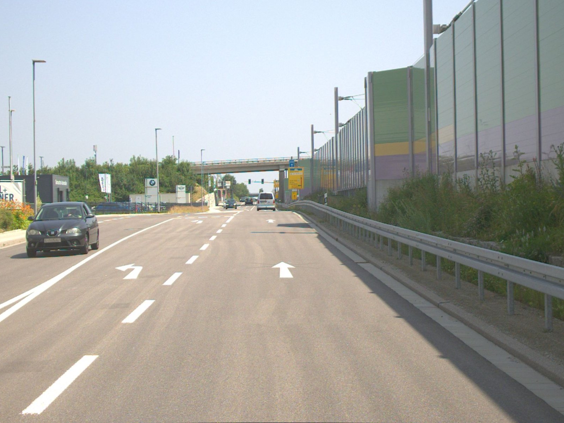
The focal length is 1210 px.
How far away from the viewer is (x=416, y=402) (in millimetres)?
9176

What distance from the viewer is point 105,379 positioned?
1015 cm

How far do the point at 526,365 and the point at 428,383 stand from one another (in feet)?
5.05

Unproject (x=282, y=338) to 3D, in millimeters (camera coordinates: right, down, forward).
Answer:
(0, 1359, 13030)

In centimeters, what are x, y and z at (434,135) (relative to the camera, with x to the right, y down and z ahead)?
(633, -312, 5007)

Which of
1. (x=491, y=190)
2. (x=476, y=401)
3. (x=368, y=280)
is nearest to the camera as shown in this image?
(x=476, y=401)

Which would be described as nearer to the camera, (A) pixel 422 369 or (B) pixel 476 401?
(B) pixel 476 401

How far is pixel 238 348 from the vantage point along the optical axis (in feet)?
39.9

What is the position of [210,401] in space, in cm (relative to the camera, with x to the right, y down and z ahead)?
(-52, 140, 895)

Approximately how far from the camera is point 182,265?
25.9m

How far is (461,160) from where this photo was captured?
36.0m

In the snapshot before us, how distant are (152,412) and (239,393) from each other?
103 cm

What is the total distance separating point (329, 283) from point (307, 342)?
7.93 m

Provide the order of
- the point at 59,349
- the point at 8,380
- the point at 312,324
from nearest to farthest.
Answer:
the point at 8,380
the point at 59,349
the point at 312,324

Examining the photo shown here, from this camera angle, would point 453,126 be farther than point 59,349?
Yes

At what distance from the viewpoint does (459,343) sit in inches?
502

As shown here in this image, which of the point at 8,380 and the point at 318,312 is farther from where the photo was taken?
the point at 318,312

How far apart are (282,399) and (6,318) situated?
7495 millimetres

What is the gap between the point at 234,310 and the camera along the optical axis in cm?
1636

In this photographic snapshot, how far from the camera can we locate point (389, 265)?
25259mm

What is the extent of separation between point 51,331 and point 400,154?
3755 cm

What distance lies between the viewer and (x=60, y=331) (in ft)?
45.6

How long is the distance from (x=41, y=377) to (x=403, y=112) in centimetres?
4099
